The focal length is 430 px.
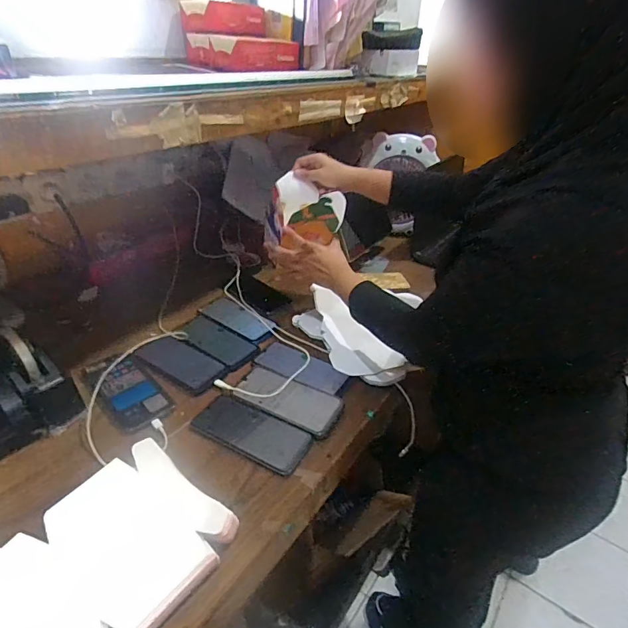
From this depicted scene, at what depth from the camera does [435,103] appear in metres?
1.094

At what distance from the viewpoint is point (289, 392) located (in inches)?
26.27

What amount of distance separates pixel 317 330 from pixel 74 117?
0.488 metres

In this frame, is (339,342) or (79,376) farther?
(339,342)

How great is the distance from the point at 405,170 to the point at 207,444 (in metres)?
0.901

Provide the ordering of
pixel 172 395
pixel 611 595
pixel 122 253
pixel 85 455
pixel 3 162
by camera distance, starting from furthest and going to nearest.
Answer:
pixel 611 595 > pixel 122 253 > pixel 172 395 > pixel 85 455 > pixel 3 162

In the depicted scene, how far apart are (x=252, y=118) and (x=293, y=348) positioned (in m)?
0.390

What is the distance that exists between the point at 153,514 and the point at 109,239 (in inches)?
23.93

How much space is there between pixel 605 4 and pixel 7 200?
0.994 meters

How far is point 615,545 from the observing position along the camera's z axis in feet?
3.991

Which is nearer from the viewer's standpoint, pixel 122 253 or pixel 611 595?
pixel 122 253

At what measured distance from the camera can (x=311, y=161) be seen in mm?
787

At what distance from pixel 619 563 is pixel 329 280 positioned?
1217 mm

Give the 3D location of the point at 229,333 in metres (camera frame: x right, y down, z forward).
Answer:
(-0.155, 0.036, 0.782)

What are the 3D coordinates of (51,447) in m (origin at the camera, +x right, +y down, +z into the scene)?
(-0.345, 0.176, 0.563)

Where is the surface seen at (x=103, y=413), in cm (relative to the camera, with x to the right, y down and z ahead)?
(-30.3, 14.4, 61.7)

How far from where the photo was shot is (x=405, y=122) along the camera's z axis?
3.685ft

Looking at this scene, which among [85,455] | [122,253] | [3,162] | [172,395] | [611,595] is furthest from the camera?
[611,595]

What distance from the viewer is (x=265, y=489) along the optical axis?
536 mm

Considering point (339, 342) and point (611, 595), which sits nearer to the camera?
point (339, 342)

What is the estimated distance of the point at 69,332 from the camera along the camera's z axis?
82.2 cm

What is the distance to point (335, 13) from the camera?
2.806 feet

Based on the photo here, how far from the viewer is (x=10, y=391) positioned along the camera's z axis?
0.572 meters
